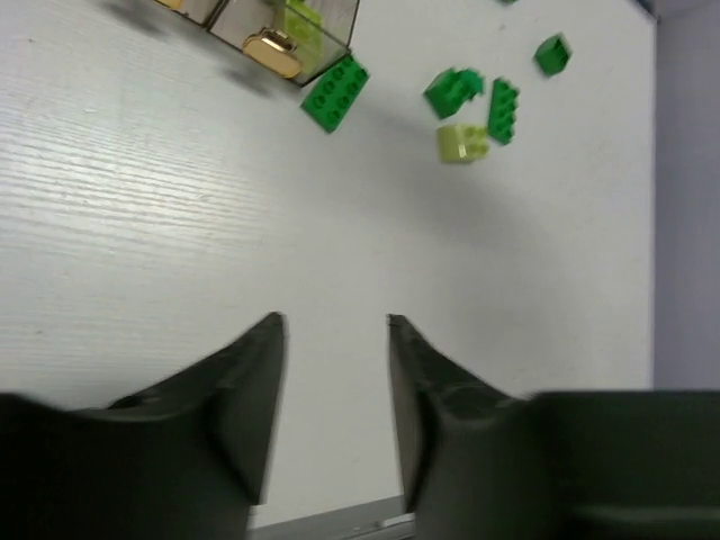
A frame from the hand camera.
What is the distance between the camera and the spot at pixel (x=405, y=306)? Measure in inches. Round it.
15 in
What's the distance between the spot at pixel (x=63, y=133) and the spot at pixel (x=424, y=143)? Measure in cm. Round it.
29 cm
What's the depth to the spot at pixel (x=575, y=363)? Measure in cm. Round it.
55 cm
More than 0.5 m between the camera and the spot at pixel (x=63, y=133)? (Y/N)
N
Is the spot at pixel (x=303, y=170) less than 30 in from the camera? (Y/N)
Y
